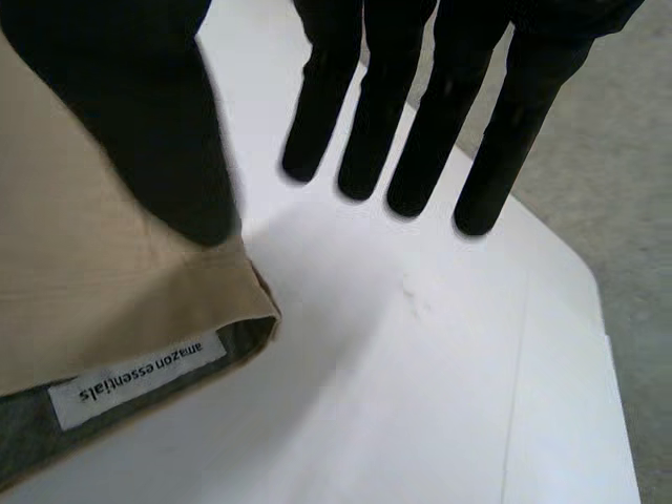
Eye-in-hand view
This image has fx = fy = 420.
Q: The spot at (425, 61) from the white woven label at (138, 372), distance, in cm? Digits only.
A: 56.9
Q: Given 30 centimetres, is the spot at (139, 397) nearer the camera than that? Return a boolean.
A: true
Q: What is the depth value of the white woven label at (138, 372), in cm? Digits only.
A: 17.1
Q: What's the front-to-back distance from the spot at (442, 188) to the spot at (425, 61), relative to the camera, in cm? Digits only.
A: 11.5
